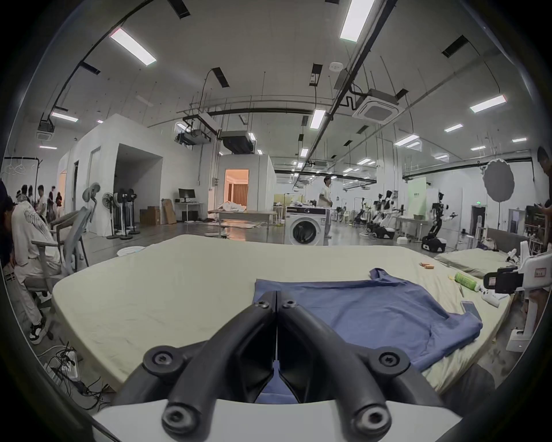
the surface at (279,255) camera depth (m) ... 0.96
depth at the surface at (352,191) (m) ... 8.33
sensor-to-surface at (198,238) distance (m) ... 1.20
the surface at (170,248) depth value (m) ... 0.87
farthest of the surface at (154,203) and the surface at (213,167) ... surface at (213,167)
the surface at (280,111) depth estimate (m) ... 4.35
range the surface at (213,167) to the surface at (279,255) (m) ... 6.94
real distance the surface at (280,111) to the surface at (154,203) (m) ... 5.14
